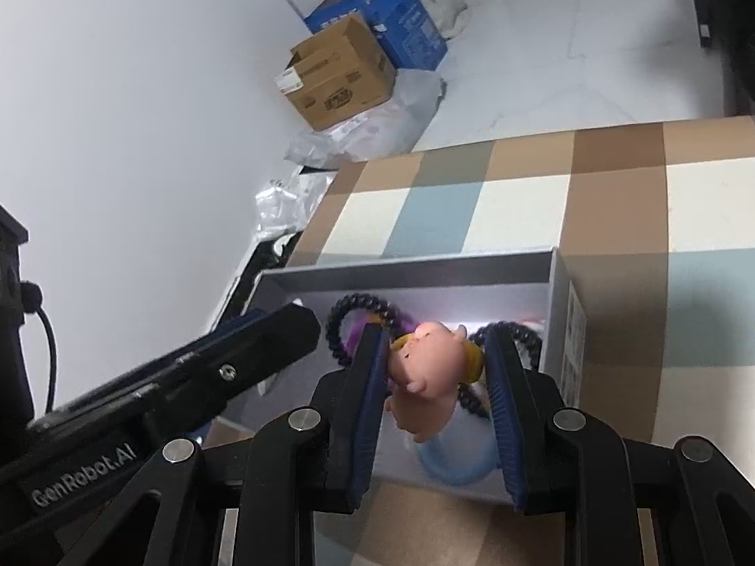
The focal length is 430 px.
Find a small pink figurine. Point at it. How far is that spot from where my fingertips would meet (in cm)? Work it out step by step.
Where the fingertips would meet: pixel (442, 344), depth: about 12.9 cm
Small pink figurine: pixel (432, 359), depth: about 10.5 cm
Ahead = object depth - fingertip depth = 10.5 - 12.9 = -2.4 cm
Right of the fingertips: about -0.3 cm
Down from the fingertips: about -0.3 cm
Total distance = sqrt(ahead^2 + right^2 + down^2) = sqrt((-2.4)^2 + (-0.3)^2 + (-0.3)^2) = 2.4 cm
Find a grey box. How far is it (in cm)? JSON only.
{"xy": [470, 290], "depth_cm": 20.2}
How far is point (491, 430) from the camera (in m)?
0.18
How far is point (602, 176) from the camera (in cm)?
24.9
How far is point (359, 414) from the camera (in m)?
0.08
